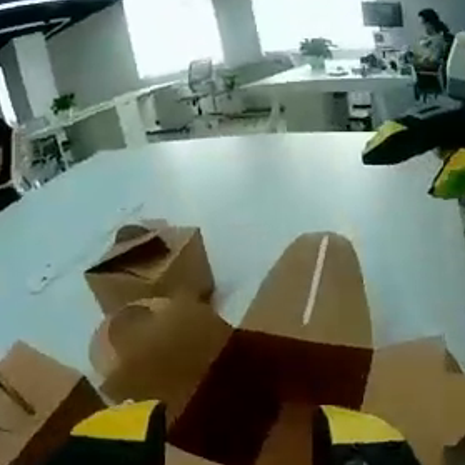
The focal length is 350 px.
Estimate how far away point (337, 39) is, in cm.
340.1
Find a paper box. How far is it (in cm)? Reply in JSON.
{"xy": [157, 259], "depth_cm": 33.5}
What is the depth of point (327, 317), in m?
0.22
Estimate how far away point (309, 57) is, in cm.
265.0
